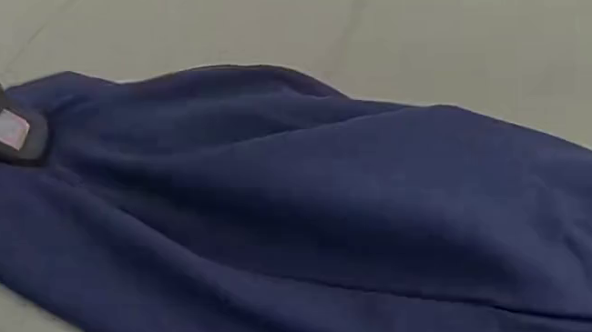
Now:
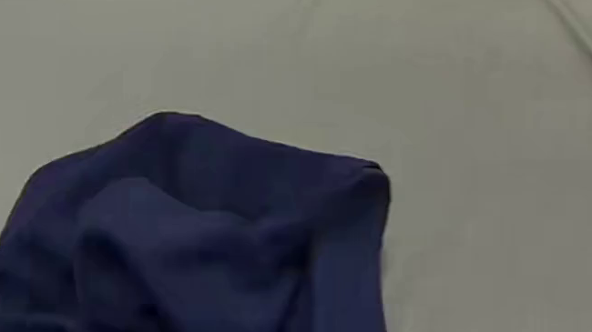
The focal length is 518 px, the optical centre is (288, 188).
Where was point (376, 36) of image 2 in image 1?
out of view
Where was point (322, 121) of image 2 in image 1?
[362, 9]
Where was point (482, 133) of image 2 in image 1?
[539, 44]
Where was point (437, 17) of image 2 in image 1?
out of view
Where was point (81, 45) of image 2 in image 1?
out of view
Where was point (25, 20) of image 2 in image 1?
out of view
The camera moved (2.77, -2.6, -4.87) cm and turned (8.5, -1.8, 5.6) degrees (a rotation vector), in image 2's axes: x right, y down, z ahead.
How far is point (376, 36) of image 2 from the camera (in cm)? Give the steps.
In image 1: out of view, so can't triangulate
Estimated depth: about 49.9 cm
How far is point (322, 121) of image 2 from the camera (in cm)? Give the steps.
In image 1: (362, 9)
Lens distortion: too large to triangulate
Estimated depth: about 42.8 cm
